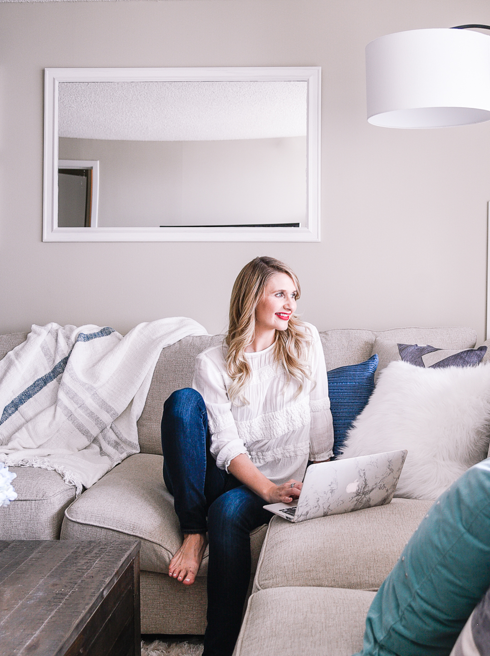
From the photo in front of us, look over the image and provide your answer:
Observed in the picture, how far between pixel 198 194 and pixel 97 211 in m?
0.49

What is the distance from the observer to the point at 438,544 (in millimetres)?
629

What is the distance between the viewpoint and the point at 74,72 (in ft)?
8.63

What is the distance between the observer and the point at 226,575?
1.41m

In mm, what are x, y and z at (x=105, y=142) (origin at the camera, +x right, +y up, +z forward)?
(-656, 875, 2645)

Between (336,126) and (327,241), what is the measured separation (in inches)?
20.8

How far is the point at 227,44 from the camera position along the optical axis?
102 inches

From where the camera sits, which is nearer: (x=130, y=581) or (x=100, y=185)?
(x=130, y=581)

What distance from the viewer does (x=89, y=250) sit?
105 inches

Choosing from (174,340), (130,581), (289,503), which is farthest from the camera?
(174,340)

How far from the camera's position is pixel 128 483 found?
1.75 metres

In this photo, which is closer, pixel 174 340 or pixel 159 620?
pixel 159 620

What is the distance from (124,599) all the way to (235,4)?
8.19 ft

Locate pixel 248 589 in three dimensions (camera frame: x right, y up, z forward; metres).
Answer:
(0.01, -0.68, 1.46)

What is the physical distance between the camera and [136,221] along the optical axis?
2.64 metres

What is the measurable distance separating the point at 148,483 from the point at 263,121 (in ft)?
5.63

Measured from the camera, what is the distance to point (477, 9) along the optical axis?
2525mm

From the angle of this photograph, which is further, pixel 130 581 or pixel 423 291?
pixel 423 291

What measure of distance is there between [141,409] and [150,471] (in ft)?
1.09

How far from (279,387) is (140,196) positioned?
1.35 metres

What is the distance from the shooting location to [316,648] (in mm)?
854

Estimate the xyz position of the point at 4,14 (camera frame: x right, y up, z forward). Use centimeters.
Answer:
(-114, 150, 267)

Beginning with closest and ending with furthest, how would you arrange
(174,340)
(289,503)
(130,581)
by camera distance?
(130,581)
(289,503)
(174,340)
